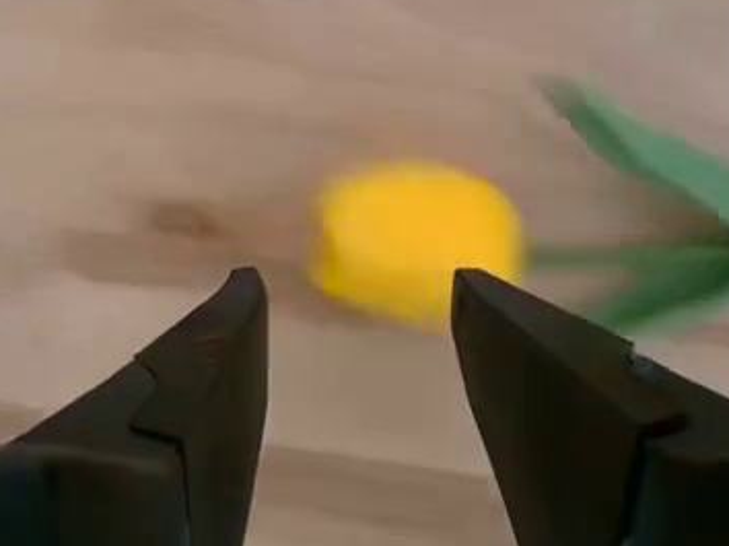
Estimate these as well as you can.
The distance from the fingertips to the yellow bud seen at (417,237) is 32mm.
